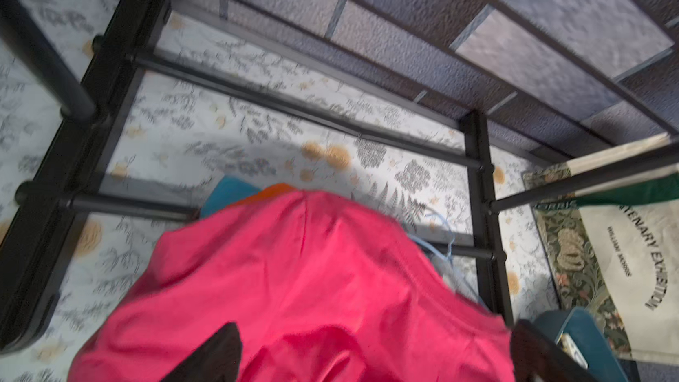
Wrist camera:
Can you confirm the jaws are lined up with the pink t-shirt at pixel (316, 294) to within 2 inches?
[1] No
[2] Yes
1
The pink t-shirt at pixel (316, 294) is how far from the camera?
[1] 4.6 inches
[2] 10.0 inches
2
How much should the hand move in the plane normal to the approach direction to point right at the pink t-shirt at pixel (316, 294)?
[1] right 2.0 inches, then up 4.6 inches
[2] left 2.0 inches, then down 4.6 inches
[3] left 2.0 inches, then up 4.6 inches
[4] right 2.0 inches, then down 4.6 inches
2
